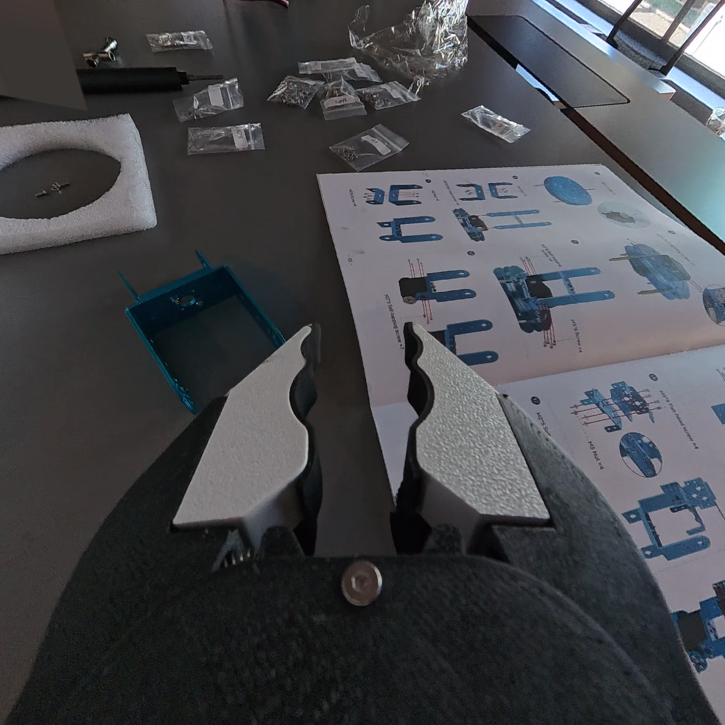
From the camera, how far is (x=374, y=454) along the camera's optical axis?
0.170 metres

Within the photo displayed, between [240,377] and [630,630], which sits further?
[240,377]

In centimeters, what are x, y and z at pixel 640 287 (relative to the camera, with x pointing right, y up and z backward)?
(19.1, 5.1, -22.1)

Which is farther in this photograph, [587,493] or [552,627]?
[587,493]

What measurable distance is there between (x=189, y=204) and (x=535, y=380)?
10.52 inches

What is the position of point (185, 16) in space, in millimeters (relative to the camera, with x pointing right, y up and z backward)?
(-207, 406, -377)

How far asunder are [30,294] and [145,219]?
0.257 feet

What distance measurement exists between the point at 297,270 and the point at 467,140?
0.234 m

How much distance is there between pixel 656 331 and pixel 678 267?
62mm

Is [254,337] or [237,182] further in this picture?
[237,182]

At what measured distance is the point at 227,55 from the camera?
0.344 metres

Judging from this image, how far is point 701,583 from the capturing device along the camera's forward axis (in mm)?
155

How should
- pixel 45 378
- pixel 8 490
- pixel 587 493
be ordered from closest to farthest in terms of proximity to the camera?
pixel 587 493
pixel 8 490
pixel 45 378

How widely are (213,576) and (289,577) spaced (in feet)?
0.039

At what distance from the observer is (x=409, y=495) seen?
6.26 inches

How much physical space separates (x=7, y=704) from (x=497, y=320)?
0.267 metres

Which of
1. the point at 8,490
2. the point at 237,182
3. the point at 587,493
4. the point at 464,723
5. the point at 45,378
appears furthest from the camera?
the point at 237,182

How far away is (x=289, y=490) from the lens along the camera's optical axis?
69 millimetres

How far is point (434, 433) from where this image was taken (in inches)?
3.20

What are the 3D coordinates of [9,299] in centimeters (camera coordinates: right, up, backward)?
(-20.3, 3.7, -19.1)

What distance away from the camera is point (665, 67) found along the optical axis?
1.689 m

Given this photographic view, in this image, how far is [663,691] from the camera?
0.142ft

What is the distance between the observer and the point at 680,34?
1711 mm
